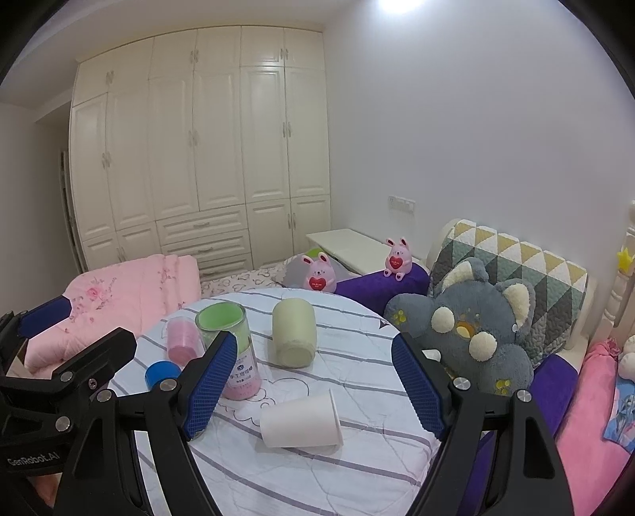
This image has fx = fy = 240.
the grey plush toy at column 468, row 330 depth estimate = 65.0 cm
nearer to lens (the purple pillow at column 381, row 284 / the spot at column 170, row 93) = the purple pillow at column 381, row 284
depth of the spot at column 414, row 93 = 101.9 cm
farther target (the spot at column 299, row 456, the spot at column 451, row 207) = the spot at column 451, row 207
